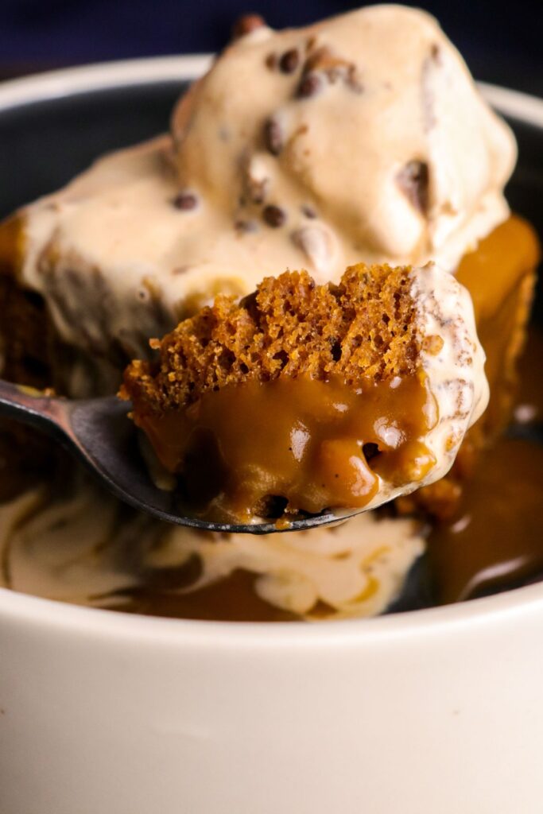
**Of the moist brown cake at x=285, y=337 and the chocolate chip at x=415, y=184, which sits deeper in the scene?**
the chocolate chip

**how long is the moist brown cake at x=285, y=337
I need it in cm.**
4.2 cm

